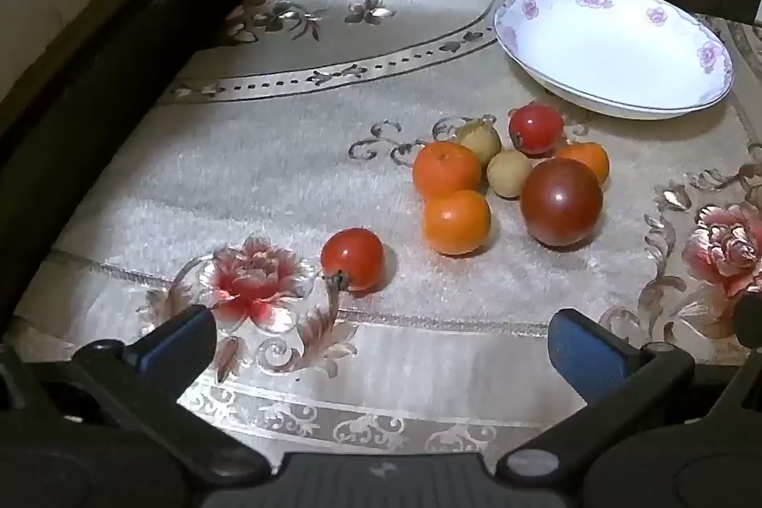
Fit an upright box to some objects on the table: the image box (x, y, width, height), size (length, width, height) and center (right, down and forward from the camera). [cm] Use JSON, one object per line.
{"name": "dark red tomato", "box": [321, 228, 63, 65], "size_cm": [2.5, 2.3, 2.3], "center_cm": [-1.2, 0.5, 22.6]}
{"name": "dark red tomato", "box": [520, 158, 83, 89], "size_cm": [3.9, 3.0, 3.5], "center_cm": [8.4, -1.8, 23.0]}
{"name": "small orange fruit", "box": [423, 189, 68, 67], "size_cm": [3.1, 2.2, 2.5], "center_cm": [3.6, -1.1, 23.4]}
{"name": "green-brown round fruit", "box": [456, 120, 46, 47], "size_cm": [2.2, 1.7, 2.1], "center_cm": [5.3, -5.7, 27.0]}

